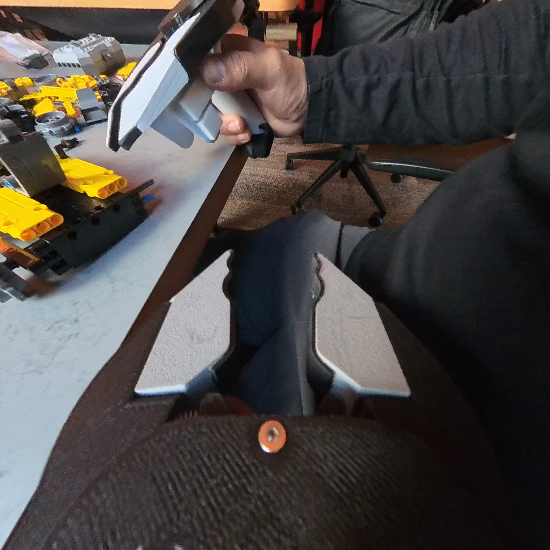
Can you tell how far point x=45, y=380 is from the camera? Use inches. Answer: about 4.7 in
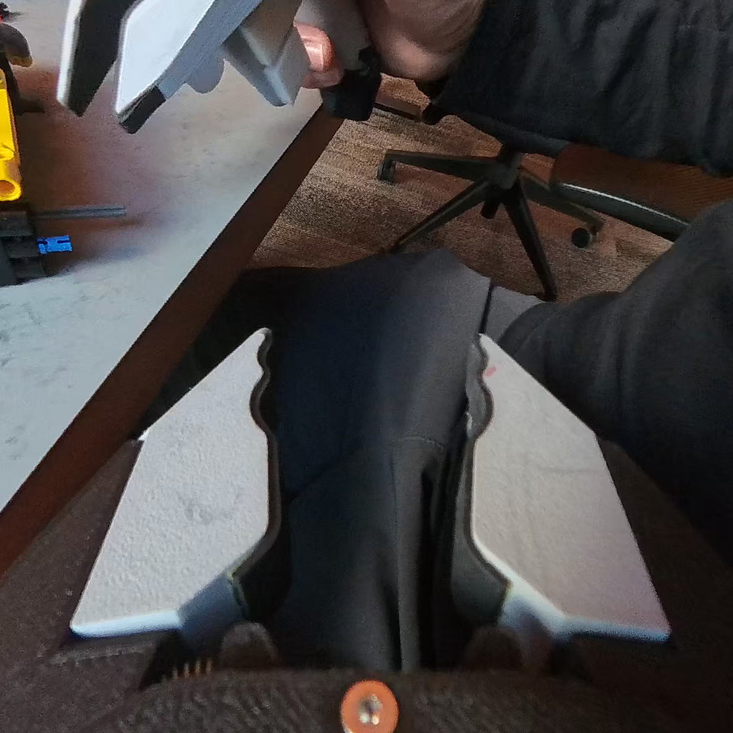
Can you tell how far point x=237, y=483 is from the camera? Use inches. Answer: about 3.2 in
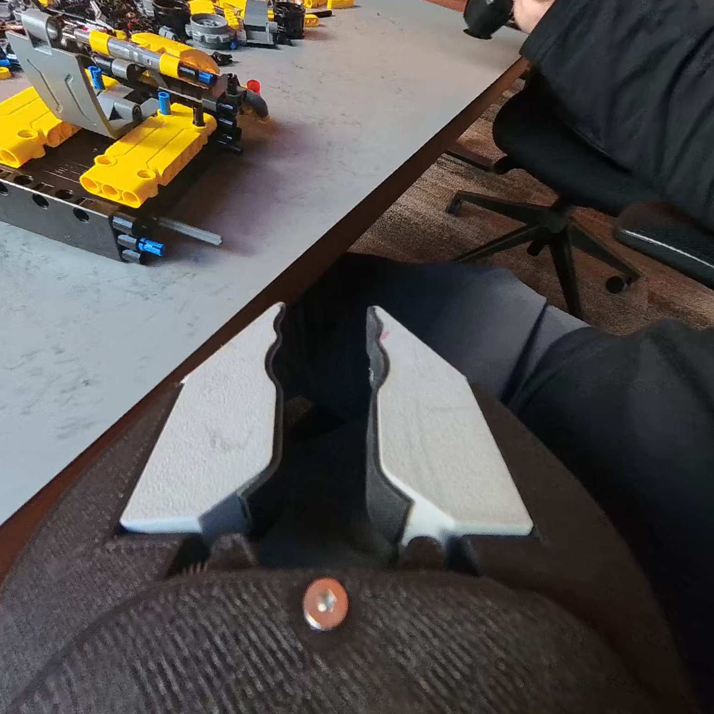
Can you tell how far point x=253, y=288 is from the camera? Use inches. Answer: about 6.3 in
